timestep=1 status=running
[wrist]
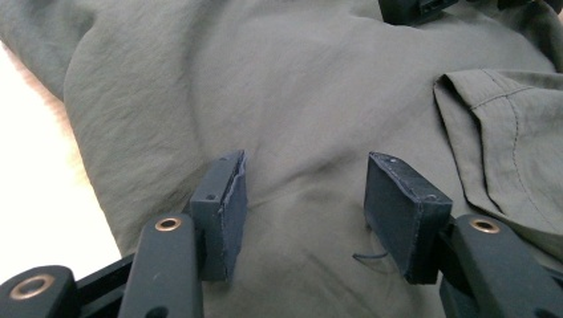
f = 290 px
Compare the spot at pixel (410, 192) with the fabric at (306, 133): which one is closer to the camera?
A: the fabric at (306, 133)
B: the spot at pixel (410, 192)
B
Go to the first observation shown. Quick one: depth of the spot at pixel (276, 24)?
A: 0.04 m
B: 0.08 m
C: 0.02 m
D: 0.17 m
D
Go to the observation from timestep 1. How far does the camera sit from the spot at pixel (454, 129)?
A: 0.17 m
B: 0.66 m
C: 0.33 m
A
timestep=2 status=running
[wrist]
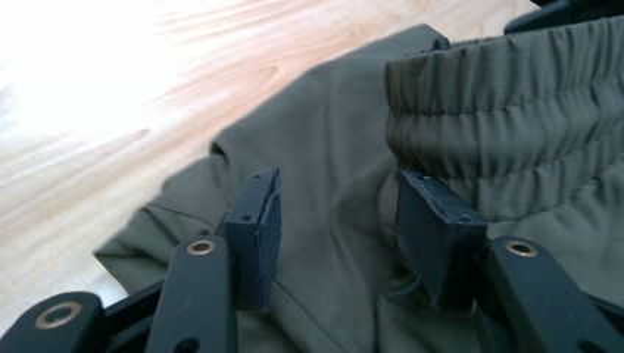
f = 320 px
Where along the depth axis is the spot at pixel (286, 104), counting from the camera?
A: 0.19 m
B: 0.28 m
A
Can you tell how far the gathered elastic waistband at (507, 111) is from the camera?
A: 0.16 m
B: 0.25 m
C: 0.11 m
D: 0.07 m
C
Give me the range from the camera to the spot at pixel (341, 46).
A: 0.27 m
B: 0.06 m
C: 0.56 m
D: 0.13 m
A
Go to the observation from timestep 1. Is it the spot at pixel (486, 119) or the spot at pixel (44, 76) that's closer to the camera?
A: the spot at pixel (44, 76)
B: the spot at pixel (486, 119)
A
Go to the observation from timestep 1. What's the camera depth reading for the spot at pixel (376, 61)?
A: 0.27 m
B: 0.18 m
B
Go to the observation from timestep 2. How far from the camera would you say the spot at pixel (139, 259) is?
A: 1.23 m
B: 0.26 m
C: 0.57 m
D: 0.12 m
D
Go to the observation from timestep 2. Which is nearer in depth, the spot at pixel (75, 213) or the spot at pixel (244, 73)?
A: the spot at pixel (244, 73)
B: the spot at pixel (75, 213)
B
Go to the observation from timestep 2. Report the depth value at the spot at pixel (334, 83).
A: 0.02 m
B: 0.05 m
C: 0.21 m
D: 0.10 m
C
